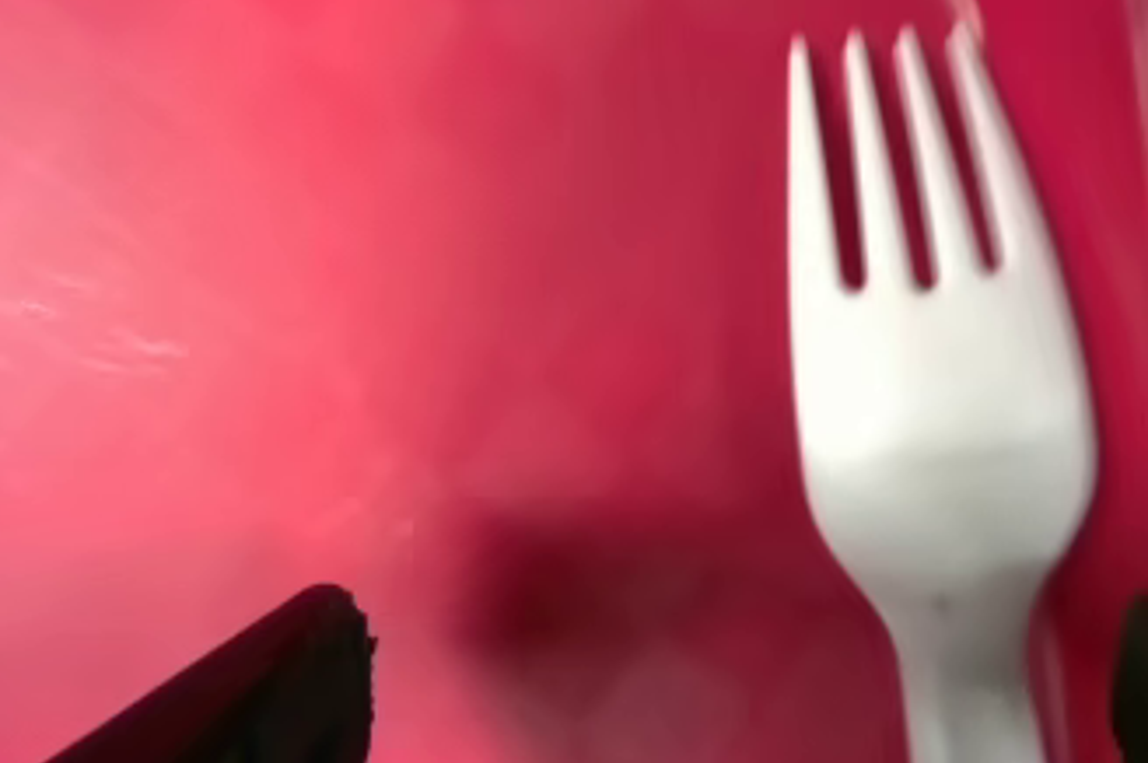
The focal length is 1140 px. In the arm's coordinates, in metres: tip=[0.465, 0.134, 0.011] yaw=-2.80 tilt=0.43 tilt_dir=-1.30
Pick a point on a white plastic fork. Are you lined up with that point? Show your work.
White plastic fork: pixel (932, 442)
Where the gripper would land: (731, 589)
Gap right in the picture ≈ 0.017 m
Gap up in the picture ≈ 0.016 m
Picture right, in the arm's axes = (cos(yaw), sin(yaw)) = (cos(-2.80), sin(-2.80)) = (-0.942, -0.335)
Picture up, in the arm's axes = (-sin(yaw), cos(yaw)) = (0.335, -0.942)
Move = gap right × picture right + gap up × picture up = 0.017 × (-0.942, -0.335) + 0.016 × (0.335, -0.942) = (-0.011, -0.021) m
Goal = tip + move = (0.465, 0.134) + (-0.011, -0.021) = (0.454, 0.113) m
Length of the move = √((-0.011)² + (-0.021)²) = 0.024 m
Lined up (within 0.02 m)? 0.024 ≥ 0.02, so no
